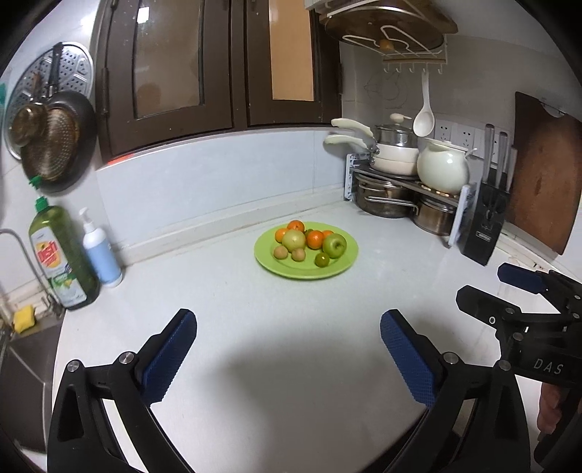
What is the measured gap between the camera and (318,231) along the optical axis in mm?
484

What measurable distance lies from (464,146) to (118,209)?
3.212 feet

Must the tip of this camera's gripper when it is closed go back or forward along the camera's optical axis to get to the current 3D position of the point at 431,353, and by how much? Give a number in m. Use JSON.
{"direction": "back", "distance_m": 0.062}

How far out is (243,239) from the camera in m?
0.552

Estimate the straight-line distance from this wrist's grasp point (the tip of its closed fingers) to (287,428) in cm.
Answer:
17.7

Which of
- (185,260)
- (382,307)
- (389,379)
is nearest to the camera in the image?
(389,379)

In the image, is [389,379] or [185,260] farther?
[185,260]

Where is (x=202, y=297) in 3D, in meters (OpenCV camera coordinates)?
(-0.156, 0.092, 0.377)

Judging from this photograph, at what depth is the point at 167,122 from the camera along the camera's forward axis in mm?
439

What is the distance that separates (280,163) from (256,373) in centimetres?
52.4

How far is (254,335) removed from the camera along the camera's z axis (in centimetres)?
30.8

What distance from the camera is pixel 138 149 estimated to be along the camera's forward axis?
427 millimetres

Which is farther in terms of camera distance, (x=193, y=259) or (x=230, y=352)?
(x=193, y=259)

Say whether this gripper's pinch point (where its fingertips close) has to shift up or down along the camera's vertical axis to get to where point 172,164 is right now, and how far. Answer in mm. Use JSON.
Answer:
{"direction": "up", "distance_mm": 225}

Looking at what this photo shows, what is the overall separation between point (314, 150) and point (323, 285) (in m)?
0.433

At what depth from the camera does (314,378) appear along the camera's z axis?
0.245 m

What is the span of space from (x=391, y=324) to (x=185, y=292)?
0.382 m

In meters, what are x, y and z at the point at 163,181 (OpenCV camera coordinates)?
(-0.293, -0.153, 0.449)

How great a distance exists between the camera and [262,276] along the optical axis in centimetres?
42.7

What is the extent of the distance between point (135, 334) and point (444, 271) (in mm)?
624

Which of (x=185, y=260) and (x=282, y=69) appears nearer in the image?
(x=185, y=260)

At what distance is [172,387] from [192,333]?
0.700 ft

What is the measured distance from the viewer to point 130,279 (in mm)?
413

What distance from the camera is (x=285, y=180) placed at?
0.632m

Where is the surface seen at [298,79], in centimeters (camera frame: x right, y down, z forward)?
(3.3, -54.0, 57.5)

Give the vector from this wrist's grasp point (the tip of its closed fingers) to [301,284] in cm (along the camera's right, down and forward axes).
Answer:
(2.4, 3.4, 27.2)

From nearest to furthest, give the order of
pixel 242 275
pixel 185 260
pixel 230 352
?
pixel 230 352, pixel 242 275, pixel 185 260
